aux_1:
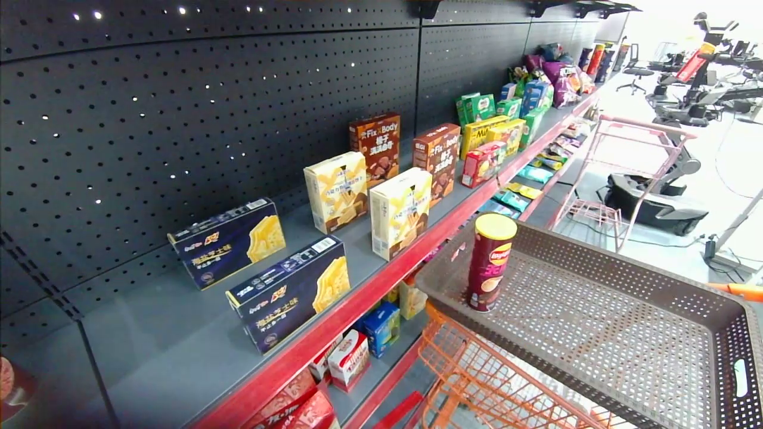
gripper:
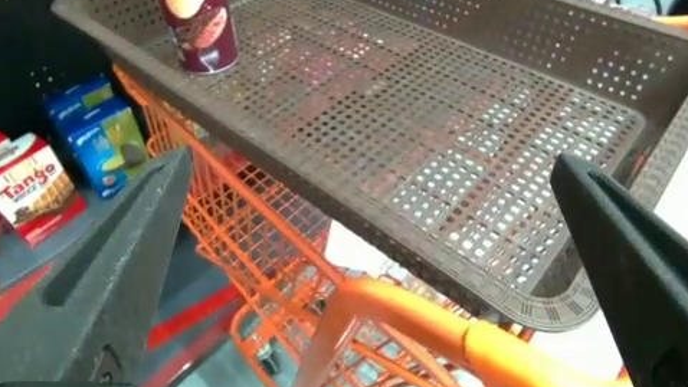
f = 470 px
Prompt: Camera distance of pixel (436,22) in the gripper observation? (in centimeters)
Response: Somewhere near 55.6 centimeters.

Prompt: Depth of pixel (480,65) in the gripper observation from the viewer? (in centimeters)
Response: Somewhere near 51.7 centimeters.

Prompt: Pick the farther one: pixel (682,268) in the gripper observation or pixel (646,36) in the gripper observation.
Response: That would be pixel (646,36) in the gripper observation.

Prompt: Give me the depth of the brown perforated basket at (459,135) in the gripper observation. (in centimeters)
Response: I'd estimate 44.6 centimeters.

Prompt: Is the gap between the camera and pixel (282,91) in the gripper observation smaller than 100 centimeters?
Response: Yep.

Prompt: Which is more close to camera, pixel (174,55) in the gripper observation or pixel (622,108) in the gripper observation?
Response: Pixel (622,108) in the gripper observation is nearer the lens.

